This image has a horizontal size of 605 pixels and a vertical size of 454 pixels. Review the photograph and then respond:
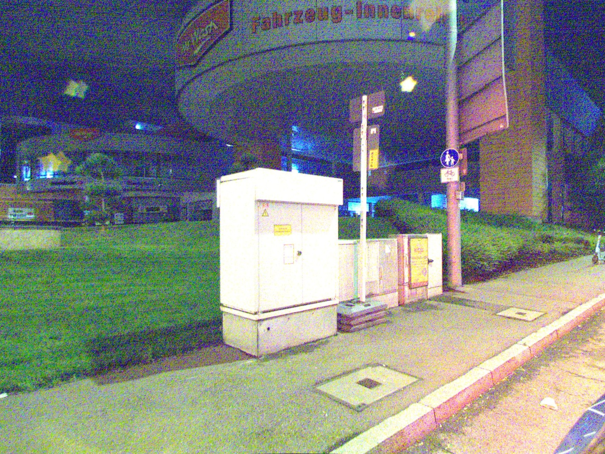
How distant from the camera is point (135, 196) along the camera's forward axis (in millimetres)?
64459

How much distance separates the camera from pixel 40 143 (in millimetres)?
48461

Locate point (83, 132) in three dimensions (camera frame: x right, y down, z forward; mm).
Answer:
(-27640, -11484, 46884)

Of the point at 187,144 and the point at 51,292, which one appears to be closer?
the point at 51,292

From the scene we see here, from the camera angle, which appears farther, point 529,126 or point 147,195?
point 147,195

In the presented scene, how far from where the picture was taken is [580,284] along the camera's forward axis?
853 centimetres

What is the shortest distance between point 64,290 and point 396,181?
45.8 m

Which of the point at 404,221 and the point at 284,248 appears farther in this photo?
the point at 404,221

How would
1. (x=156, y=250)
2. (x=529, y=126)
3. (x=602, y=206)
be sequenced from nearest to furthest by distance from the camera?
(x=156, y=250), (x=529, y=126), (x=602, y=206)

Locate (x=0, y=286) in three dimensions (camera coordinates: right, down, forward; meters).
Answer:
(-3.95, 0.74, 4.87)

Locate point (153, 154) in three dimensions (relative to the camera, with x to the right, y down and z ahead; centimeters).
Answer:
(-2196, -1020, 5486)

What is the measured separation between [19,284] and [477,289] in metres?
7.95

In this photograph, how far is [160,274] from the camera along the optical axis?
20.9ft

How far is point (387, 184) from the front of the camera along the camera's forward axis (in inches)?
1921

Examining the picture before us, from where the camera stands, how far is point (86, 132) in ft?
154

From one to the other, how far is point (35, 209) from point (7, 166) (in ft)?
22.0

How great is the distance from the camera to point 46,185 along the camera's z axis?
48.1 metres

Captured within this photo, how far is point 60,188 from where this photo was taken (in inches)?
1916

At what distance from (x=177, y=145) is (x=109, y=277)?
4778cm

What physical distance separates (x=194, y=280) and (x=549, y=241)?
19.2 metres

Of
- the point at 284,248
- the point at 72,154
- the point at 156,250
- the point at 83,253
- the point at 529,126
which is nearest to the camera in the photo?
the point at 284,248

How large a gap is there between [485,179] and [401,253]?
2257 cm

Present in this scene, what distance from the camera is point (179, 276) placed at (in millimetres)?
6442
